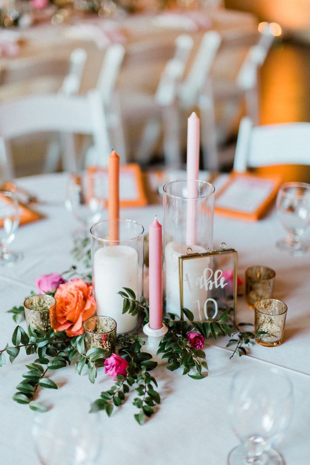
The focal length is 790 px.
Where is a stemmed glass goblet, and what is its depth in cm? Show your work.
Position in the image: (86, 198)
Edges: (83, 236), (88, 171)
Apparent span = sqrt((88 - 83)^2 + (236 - 171)^2) = 65 px
Physical span ≈ 14.7 cm
Distance = focal length * physical span / apparent span = 790 * 14.7 / 65 = 178.7 cm
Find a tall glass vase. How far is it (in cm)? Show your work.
Position in the image: (185, 242)
Edges: (180, 314), (191, 181)
Apparent span = sqrt((191 - 180)^2 + (314 - 181)^2) = 133 px
Physical span ≈ 23.4 cm
Distance = focal length * physical span / apparent span = 790 * 23.4 / 133 = 139.0 cm
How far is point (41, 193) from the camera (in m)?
2.028
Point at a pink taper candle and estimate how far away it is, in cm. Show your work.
Position in the image: (192, 176)
Edges: (191, 244), (193, 111)
Apparent span = sqrt((193 - 191)^2 + (244 - 111)^2) = 133 px
Physical span ≈ 23.8 cm
Distance = focal length * physical span / apparent span = 790 * 23.8 / 133 = 141.4 cm
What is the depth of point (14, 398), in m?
1.238
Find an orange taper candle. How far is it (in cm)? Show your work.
Position in the image: (113, 194)
Edges: (113, 150), (113, 239)
Apparent span = 239 - 150 = 89 px
Physical span ≈ 16.1 cm
Distance = focal length * physical span / apparent span = 790 * 16.1 / 89 = 142.9 cm
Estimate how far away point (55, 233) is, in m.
1.805
